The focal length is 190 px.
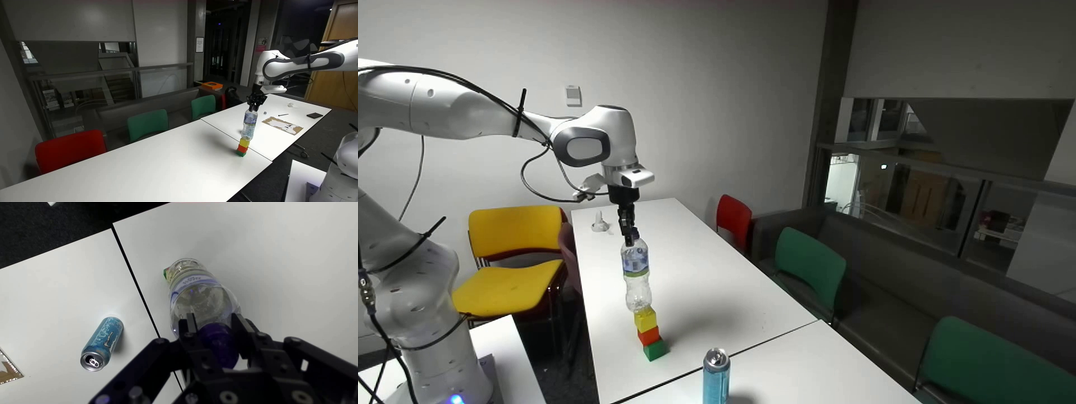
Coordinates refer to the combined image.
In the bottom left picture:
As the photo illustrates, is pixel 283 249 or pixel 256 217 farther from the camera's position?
pixel 283 249

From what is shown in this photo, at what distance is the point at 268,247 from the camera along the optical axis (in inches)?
20.22

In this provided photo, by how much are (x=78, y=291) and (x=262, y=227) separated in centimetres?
52.3

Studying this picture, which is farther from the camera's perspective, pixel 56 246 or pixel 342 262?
pixel 56 246

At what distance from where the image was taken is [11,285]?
522mm

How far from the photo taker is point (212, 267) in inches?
20.74

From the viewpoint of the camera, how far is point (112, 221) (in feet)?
3.754

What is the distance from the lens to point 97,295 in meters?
0.544

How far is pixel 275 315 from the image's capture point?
596 mm

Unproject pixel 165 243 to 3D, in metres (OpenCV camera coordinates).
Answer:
(-0.028, -0.152, 0.497)

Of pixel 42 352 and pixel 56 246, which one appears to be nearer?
pixel 42 352

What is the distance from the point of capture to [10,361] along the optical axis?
0.615m

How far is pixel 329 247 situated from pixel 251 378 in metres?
0.602

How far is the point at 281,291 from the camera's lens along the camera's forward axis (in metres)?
0.565

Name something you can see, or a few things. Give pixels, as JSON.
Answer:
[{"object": "bottle", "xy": [201, 297]}]

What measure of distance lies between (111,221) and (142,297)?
80.5cm

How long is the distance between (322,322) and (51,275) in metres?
0.818

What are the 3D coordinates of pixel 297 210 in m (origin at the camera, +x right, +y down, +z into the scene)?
(0.304, -0.232, 0.481)
